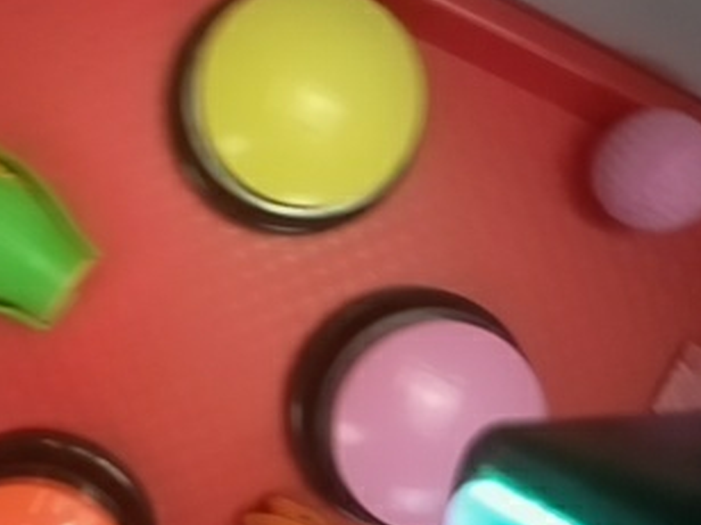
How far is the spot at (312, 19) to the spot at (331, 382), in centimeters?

11 centimeters

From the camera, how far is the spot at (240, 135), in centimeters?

23 centimeters

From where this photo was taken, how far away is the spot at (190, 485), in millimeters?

261 millimeters

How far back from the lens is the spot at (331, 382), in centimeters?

25 centimeters

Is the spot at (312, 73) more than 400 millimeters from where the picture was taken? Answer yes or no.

No

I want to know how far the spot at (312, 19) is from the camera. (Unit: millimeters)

234 millimeters

